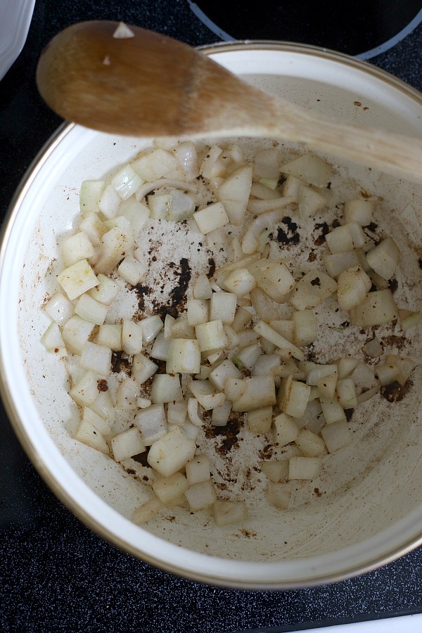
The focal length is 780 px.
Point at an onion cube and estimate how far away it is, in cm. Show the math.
Pixel: (236, 193)
Edge pixels: (231, 223), (243, 165)
Size in pixels = sqrt((243 - 231)**2 + (223 - 165)**2) = 59 px
True size ~ 2.5 cm
Depth = focal length * true size / size in pixels = 780 * 2.5 / 59 = 33.1 cm
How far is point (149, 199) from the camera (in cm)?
33.4
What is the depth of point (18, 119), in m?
0.324
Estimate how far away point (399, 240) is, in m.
0.336
